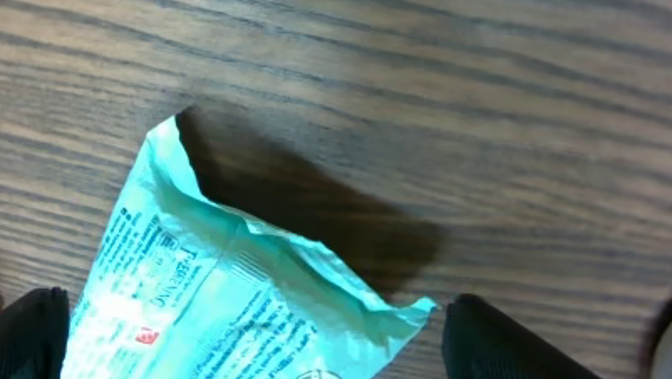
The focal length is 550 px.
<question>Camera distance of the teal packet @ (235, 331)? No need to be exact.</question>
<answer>about 130mm</answer>
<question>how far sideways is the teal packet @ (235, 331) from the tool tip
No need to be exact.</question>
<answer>5mm left</answer>
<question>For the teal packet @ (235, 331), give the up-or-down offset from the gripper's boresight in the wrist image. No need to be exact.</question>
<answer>29mm down</answer>
